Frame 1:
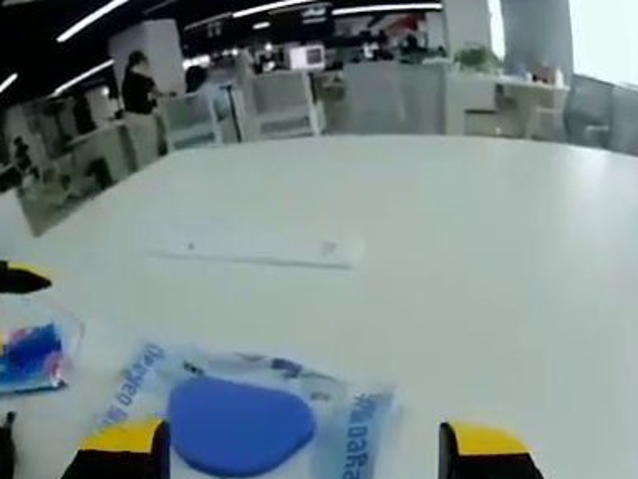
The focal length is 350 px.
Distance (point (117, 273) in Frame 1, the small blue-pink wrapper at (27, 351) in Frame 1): 0.2 m
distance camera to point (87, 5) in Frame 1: 3.1 m
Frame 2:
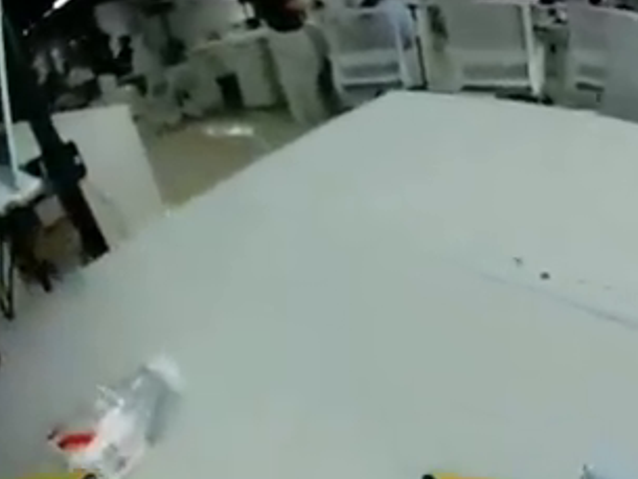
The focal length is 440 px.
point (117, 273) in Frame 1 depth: 0.4 m
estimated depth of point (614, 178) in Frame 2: 0.5 m
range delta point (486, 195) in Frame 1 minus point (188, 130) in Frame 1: -2.3 m
